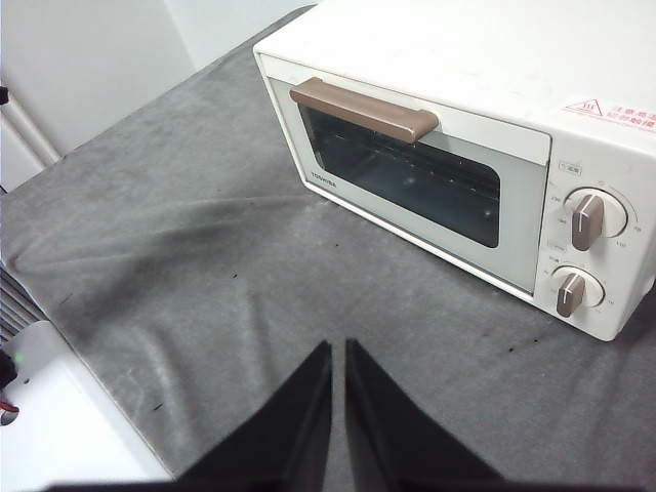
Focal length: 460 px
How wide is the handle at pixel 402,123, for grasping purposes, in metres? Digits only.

0.023

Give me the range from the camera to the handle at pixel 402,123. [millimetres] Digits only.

330

